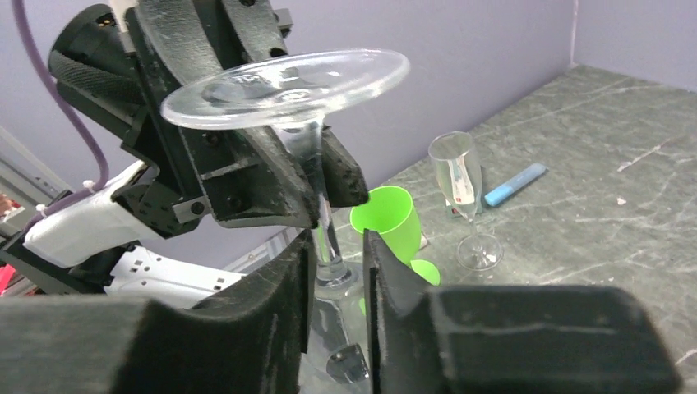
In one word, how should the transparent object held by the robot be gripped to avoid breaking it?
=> Gently
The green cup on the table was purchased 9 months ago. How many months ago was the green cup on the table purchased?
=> The green cup was purchased 9 months ago.
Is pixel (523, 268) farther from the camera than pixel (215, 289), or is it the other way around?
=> pixel (523, 268)
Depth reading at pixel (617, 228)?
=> 48.8 centimeters
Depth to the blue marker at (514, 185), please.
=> 59.3 centimeters
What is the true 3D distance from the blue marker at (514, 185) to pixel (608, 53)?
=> 39.8 centimeters
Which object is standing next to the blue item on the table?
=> A clear stemmed glass is standing next to the blue item.
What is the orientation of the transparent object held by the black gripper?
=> Upside down
